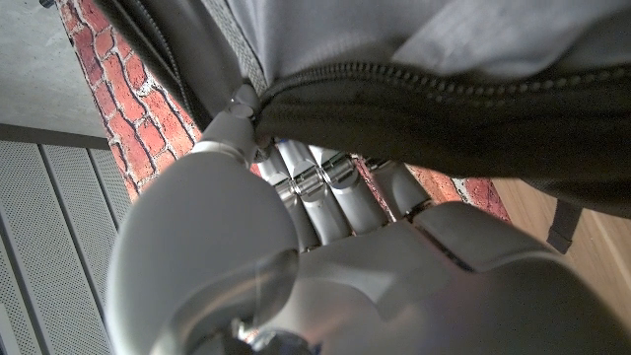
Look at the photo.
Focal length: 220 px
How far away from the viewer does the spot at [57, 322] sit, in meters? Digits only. 0.881
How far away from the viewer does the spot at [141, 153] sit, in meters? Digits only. 0.598
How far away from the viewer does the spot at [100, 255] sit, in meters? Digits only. 1.090
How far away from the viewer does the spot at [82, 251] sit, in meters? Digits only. 1.032
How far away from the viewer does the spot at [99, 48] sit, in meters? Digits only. 0.603
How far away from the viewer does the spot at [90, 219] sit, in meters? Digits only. 1.108
